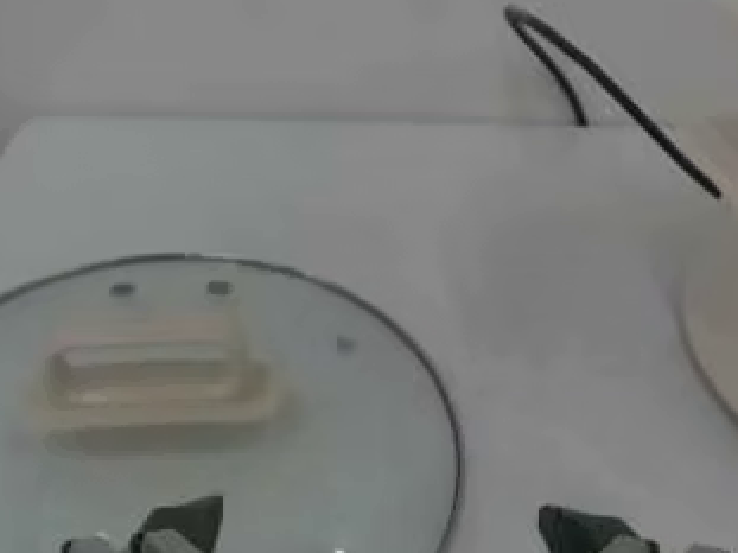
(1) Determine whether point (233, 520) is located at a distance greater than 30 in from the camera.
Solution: no
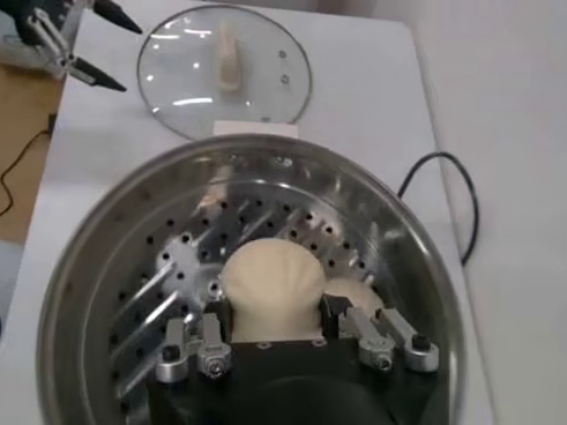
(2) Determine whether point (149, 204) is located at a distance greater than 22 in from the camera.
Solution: no
